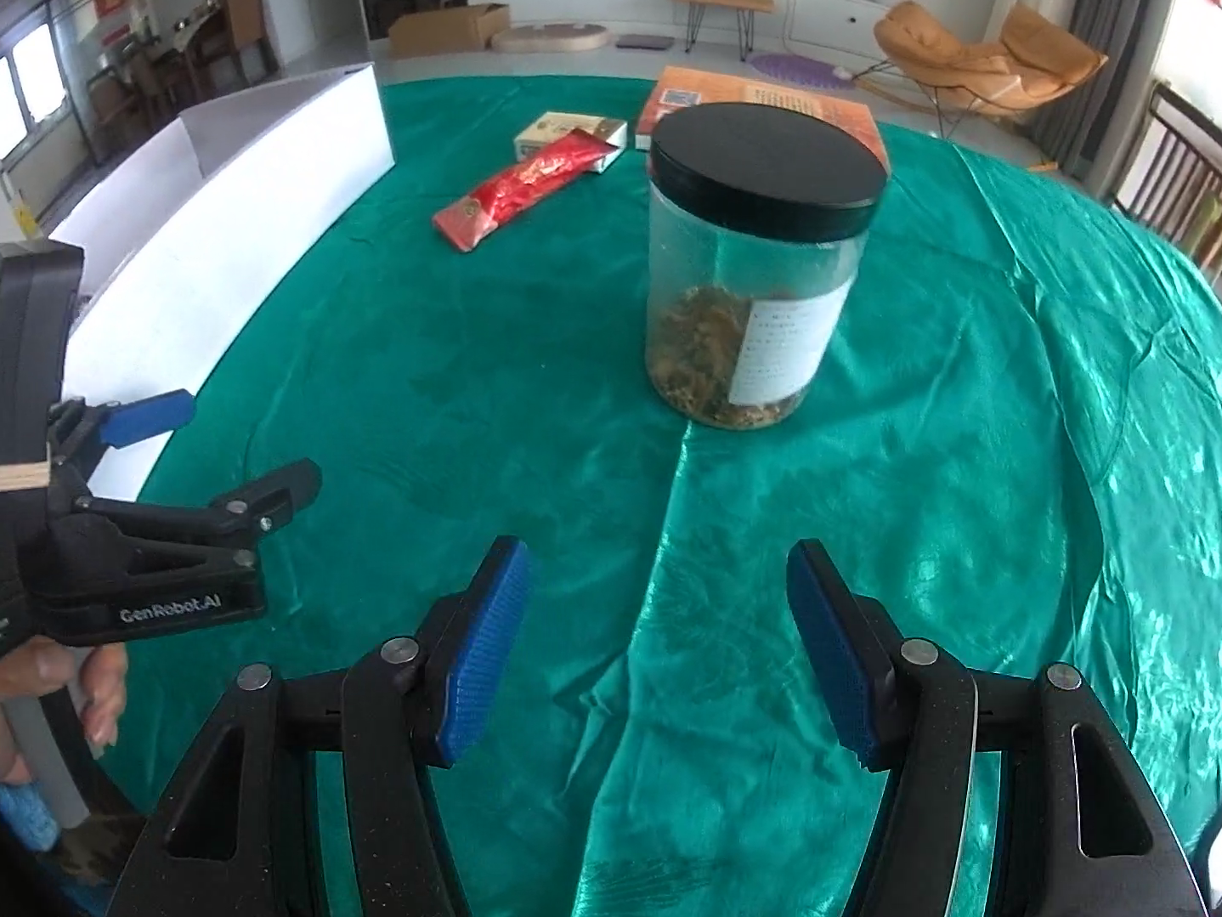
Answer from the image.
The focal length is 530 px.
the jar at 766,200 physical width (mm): 68
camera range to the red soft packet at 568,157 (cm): 32.0
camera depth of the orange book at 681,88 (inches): 15.9
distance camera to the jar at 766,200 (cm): 13.2
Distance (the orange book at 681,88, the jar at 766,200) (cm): 35.4
